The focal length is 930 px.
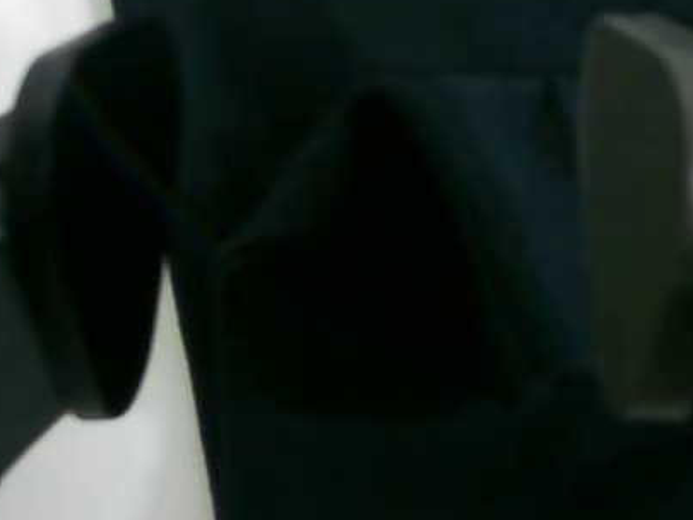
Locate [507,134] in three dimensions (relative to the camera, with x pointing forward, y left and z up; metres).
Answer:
(0.170, -0.030, 0.023)

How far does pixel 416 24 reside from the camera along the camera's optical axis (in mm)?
182

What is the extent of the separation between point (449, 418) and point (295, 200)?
0.047m

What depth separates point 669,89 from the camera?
0.084 metres

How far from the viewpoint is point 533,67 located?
0.581ft

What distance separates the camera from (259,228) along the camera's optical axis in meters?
0.169

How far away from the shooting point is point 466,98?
0.560 feet

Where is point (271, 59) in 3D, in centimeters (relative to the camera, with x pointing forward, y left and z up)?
(18.5, 1.5, 4.1)

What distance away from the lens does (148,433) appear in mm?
179

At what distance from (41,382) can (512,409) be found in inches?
3.76

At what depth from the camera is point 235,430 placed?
0.175 metres

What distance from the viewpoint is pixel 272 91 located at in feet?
0.605

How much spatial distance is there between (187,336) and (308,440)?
30mm

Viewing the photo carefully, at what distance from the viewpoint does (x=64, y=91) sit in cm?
8.9

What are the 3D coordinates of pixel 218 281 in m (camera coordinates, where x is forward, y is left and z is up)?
(0.174, 0.023, -0.003)
